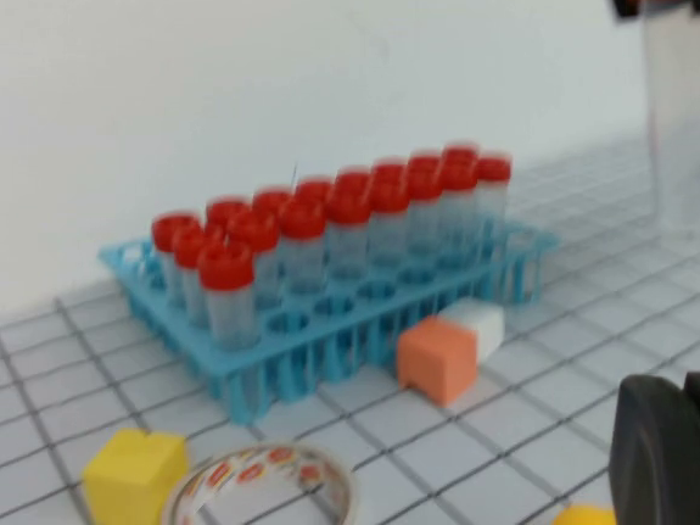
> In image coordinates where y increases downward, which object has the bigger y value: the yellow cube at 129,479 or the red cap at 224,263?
The yellow cube.
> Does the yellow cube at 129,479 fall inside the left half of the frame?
Yes.
